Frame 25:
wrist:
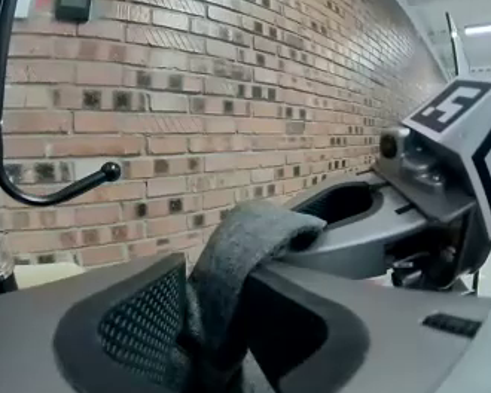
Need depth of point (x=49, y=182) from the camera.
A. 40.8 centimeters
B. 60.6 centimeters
A
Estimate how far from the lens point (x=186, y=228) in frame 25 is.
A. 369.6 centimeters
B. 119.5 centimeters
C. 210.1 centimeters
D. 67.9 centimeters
D
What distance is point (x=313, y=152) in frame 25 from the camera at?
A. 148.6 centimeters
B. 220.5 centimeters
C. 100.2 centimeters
C
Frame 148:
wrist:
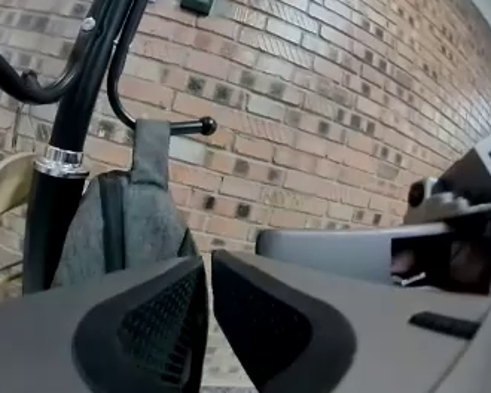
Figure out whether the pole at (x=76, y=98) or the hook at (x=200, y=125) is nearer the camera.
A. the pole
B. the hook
A
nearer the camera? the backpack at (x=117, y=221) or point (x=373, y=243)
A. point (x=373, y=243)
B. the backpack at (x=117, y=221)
A
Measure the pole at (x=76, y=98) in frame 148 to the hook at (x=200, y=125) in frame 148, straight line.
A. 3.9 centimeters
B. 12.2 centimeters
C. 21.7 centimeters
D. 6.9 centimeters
B
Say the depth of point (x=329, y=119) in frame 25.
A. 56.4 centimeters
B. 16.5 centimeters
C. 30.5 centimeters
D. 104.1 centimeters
D
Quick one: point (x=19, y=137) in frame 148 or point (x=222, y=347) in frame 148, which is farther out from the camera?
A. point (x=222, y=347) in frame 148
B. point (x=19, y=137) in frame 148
A
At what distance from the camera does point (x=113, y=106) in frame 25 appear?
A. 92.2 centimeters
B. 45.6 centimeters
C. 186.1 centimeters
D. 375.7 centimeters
B
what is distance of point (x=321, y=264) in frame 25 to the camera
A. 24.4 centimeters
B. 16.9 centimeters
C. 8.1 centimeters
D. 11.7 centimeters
D
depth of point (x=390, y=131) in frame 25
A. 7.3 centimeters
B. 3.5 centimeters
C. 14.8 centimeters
C
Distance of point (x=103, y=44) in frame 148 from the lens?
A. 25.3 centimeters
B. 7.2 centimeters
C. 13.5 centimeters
C
